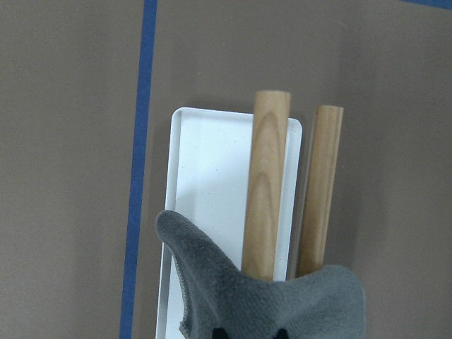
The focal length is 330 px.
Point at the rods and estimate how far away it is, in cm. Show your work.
Position in the image: (267, 183)
Edge pixels: (248, 183), (281, 186)
Apparent size = sqrt((281 - 248)**2 + (186 - 183)**2) = 33 px
Actual size ~ 1.6 cm
Depth = focal length * actual size / apparent size = 330 * 1.6 / 33 = 16.0 cm
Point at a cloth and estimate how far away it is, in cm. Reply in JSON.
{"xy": [268, 303], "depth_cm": 12.5}
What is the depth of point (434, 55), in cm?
28.2
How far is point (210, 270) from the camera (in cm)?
14.6
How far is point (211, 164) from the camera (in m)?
0.267
